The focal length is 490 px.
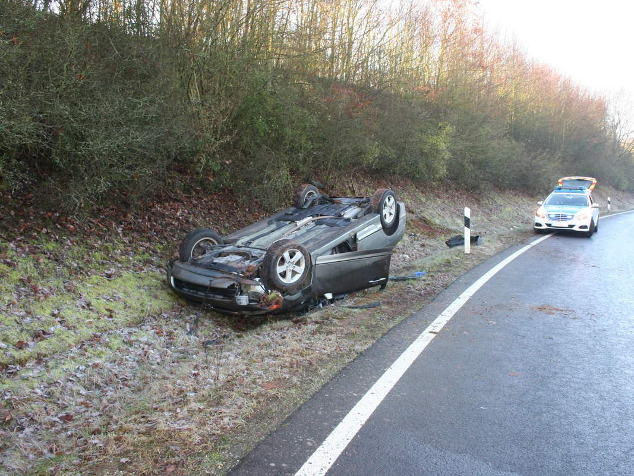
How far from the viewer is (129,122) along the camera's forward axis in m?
7.22

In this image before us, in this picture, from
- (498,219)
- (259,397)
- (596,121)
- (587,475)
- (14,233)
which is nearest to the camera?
(587,475)

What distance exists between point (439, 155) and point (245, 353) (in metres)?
15.6

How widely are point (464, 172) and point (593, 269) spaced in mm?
14136

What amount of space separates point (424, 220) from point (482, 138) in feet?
30.9

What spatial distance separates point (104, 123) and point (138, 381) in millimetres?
3940

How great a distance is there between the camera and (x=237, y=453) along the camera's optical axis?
10.2ft

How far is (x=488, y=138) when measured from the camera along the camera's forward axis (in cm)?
2431

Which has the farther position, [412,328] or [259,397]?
[412,328]

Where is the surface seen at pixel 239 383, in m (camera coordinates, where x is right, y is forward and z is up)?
(-0.66, 4.18, -1.24)

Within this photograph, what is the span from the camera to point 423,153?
60.8 feet

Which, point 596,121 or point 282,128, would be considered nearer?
point 282,128

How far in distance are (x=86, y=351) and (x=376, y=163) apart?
13.2 metres

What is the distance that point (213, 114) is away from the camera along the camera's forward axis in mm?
9585

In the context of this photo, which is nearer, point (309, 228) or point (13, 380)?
point (13, 380)

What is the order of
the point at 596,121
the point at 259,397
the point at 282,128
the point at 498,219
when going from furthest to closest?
the point at 596,121, the point at 498,219, the point at 282,128, the point at 259,397

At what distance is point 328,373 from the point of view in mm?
4358

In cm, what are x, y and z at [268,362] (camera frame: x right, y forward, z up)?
(-45, 463, -118)

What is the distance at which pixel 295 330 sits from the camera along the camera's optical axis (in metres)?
5.79

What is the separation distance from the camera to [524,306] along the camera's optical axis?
22.5ft

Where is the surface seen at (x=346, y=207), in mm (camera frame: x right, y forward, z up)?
(506, 8263, 519)

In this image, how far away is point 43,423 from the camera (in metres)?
3.71

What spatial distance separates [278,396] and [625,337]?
415cm
